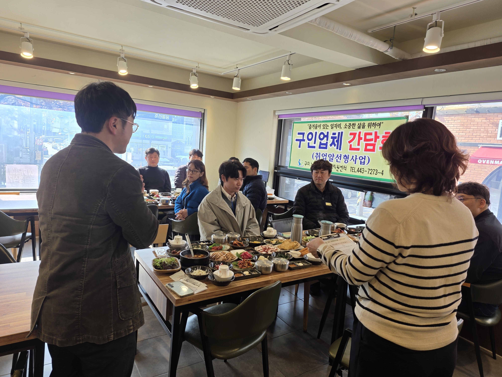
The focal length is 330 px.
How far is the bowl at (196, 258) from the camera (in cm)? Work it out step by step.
Edge pixels: (179, 258), (209, 256)
True size ~ 17.4 cm
Size in pixels = sqrt((209 - 179)**2 + (258 - 256)**2) = 30 px
Depth = focal length * true size / size in pixels = 330 * 17.4 / 30 = 191.4 cm
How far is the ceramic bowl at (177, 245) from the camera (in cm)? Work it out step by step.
Edge pixels: (166, 243), (187, 243)
True size ~ 13.8 cm
Size in pixels = 187 - 166 = 21 px
Depth = focal length * true size / size in pixels = 330 * 13.8 / 21 = 216.9 cm
